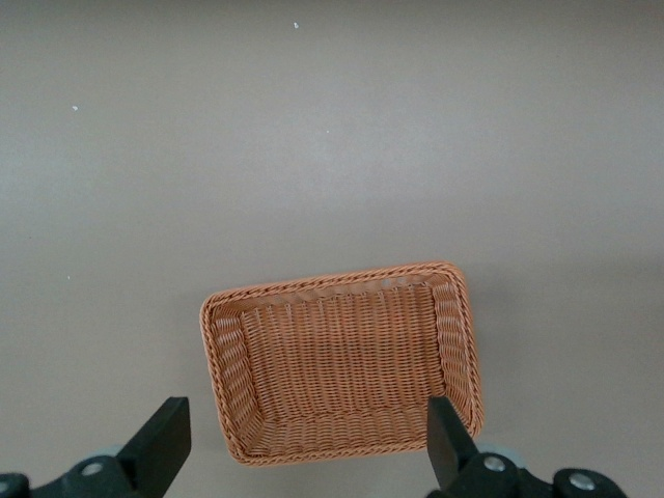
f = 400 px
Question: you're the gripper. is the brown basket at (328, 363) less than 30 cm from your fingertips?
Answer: No.

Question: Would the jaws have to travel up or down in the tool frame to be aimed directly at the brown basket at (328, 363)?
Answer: Down.

